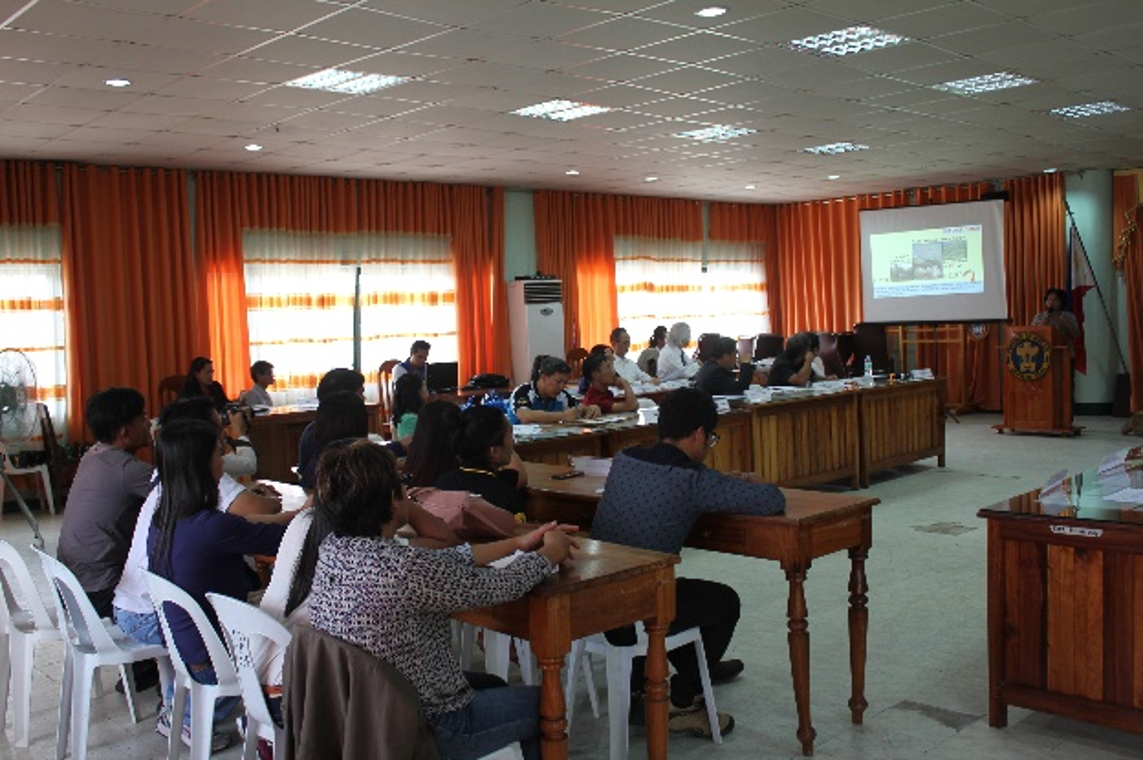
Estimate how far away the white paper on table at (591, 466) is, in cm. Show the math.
Edges: (570, 461), (611, 465)
Actual size ≈ 16.8 cm
Size in pixels = √((611 - 570)² + (465 - 461)²) = 41 px
Focal length ≈ 1120 px
Distance from the camera = focal length × actual size / size in pixels = 1120 × 16.8 / 41 = 458.9 cm
